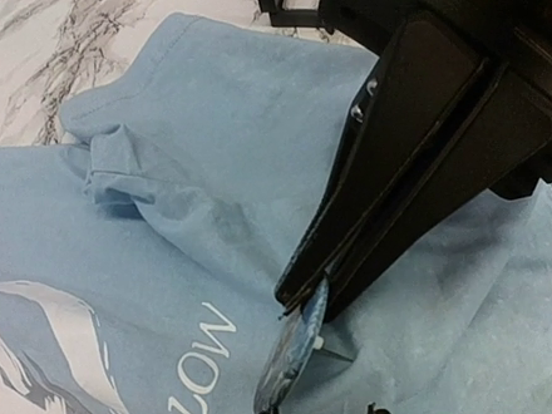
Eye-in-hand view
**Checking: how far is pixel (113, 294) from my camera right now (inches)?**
about 6.7in

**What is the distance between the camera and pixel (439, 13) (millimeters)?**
about 89mm

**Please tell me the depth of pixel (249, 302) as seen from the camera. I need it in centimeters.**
about 16.2cm

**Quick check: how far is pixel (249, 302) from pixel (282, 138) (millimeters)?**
about 78mm

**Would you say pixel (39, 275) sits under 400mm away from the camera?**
yes

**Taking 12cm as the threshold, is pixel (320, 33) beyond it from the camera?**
yes

